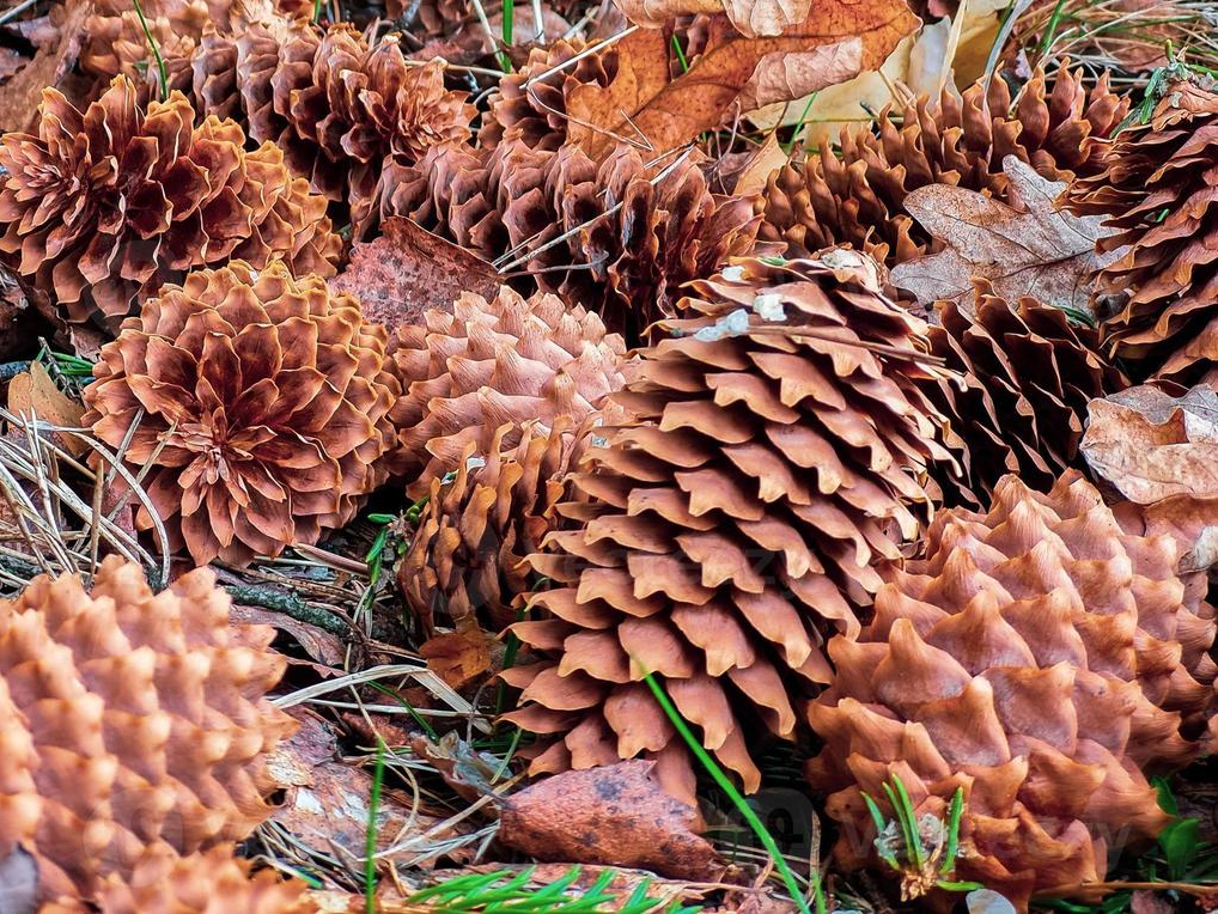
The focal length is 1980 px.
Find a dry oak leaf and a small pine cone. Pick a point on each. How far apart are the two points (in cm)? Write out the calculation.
Dry oak leaf: at (1004, 244), depth ≈ 43.2 cm
Small pine cone: at (730, 519), depth ≈ 35.7 cm
Offset in the image plane ≈ 8.8 cm
Depth offset = 43.2 - 35.7 = 7.5 cm
Distance = √(offset in the image plane² + depth offset²) = √(8.8² + 7.5²) = 11.6 cm
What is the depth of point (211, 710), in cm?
32.4
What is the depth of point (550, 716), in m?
0.361
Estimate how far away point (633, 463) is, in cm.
36.0
